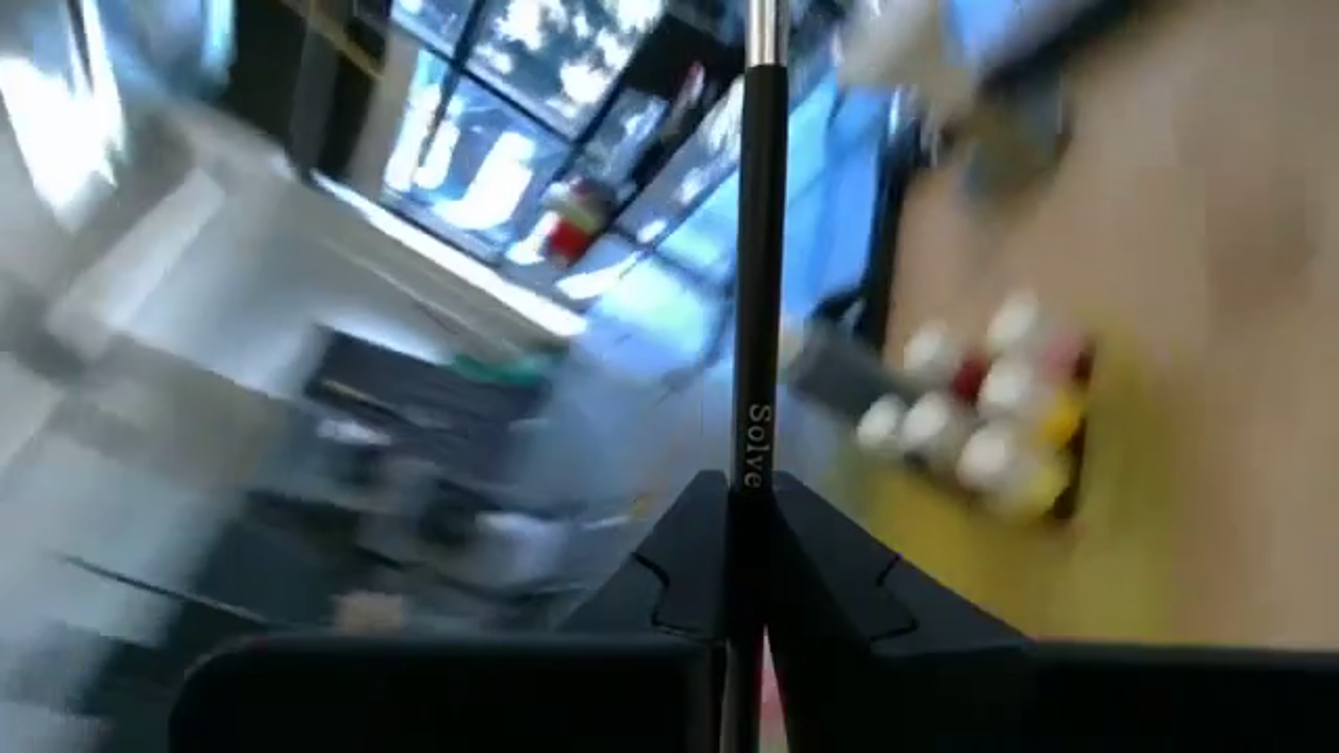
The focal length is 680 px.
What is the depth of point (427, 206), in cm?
447.8
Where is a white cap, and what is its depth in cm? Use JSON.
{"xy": [881, 421], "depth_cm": 39.1}
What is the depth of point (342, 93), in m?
3.925
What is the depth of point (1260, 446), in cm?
31.3
